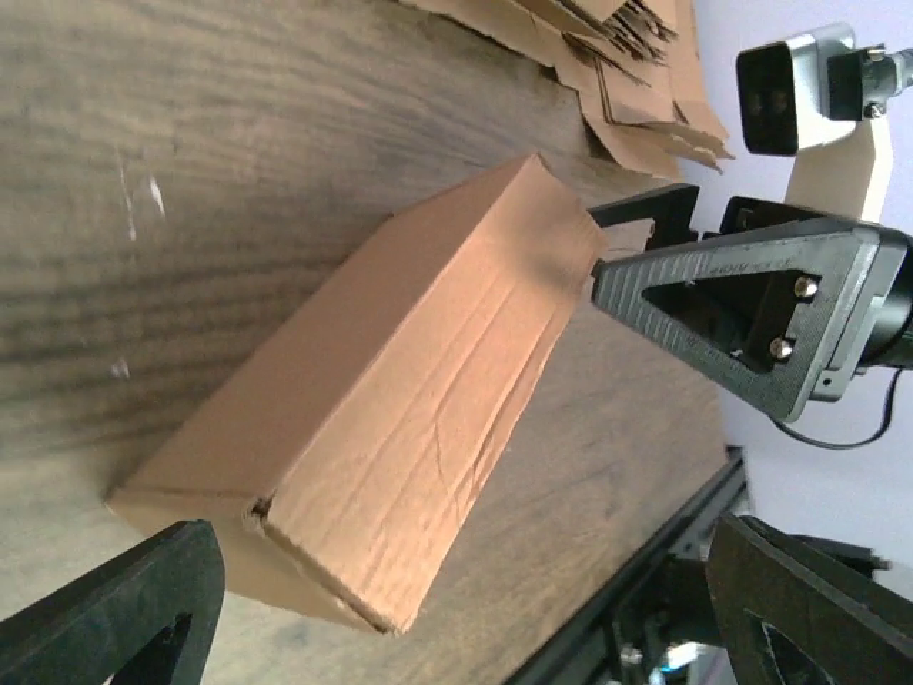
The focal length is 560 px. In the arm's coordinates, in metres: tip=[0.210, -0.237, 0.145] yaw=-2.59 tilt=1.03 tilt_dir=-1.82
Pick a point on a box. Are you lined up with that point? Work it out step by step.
Box: at (340, 457)
Going straight down, the gripper lands at: (304, 531)
Gap right in the picture ≈ 0.010 m
Gap up in the picture ≈ 0.016 m
Picture right, in the arm's axes = (cos(yaw), sin(yaw)) = (cos(-2.59), sin(-2.59)) = (-0.852, -0.524)
Picture up, in the arm's axes = (-sin(yaw), cos(yaw)) = (0.524, -0.852)
Move = gap right × picture right + gap up × picture up = 0.010 × (-0.852, -0.524) + 0.016 × (0.524, -0.852) = (0.000, -0.019) m
Target = tip + move = (0.210, -0.237) + (0.000, -0.019) = (0.210, -0.256) m
Distance to move = √(0.000² + (-0.019)²) = 0.019 m
Lined up (within 0.02 m)? 0.019 < 0.02, so yes
